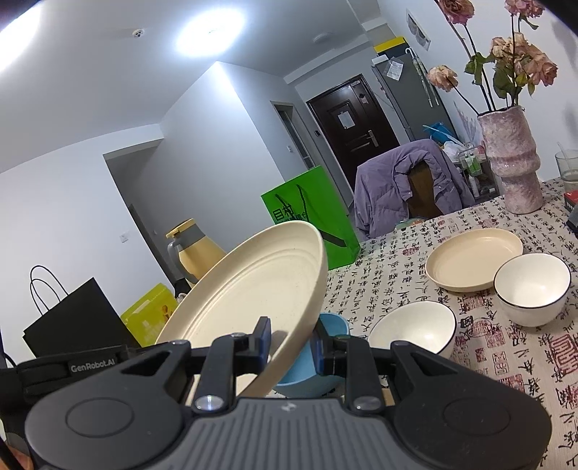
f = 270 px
Prompt: Ranking point 518,229 and point 143,114 by distance from the camera, which comes out farther?
Response: point 143,114

Prompt: Estimate how far from the lens point 143,299 is. (Unit: meters)
Response: approx. 0.71 m

Prompt: Is point 174,71 farther from the camera than point 205,79, or is it the other way around?
Response: point 205,79

Prompt: Distance, point 518,229 to point 143,114 in meters?
Response: approx. 3.92 m

